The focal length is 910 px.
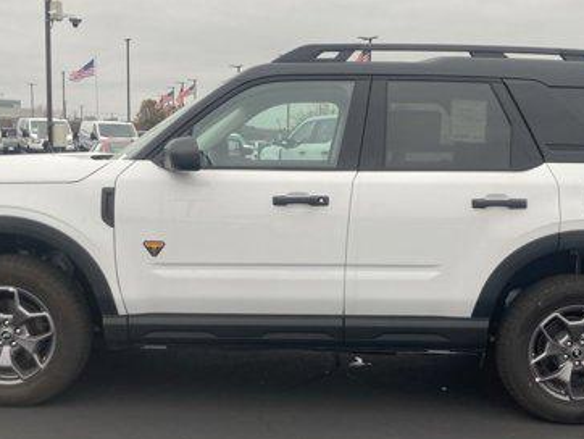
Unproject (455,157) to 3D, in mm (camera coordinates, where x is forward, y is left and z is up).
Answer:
(4754, -858, 325)

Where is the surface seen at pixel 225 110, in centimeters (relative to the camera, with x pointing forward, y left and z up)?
(483, 35, 57)

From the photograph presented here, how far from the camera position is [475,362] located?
20.0ft

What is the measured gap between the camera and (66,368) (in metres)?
4.83

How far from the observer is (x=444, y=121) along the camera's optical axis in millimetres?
4800

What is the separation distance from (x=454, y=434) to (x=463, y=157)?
144cm

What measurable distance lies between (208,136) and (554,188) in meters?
1.81

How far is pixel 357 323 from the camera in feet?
15.4

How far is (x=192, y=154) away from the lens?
14.9ft

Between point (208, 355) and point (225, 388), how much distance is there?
784 mm

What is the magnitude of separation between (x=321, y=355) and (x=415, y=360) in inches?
25.2

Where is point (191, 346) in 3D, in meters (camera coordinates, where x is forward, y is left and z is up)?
(4.86, 0.54, -0.68)

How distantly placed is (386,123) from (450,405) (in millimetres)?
1638

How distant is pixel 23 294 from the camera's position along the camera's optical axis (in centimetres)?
484

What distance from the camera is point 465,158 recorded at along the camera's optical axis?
15.6 feet

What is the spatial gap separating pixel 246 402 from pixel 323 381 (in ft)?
2.13

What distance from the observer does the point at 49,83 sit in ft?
87.6

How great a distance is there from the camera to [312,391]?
532 cm
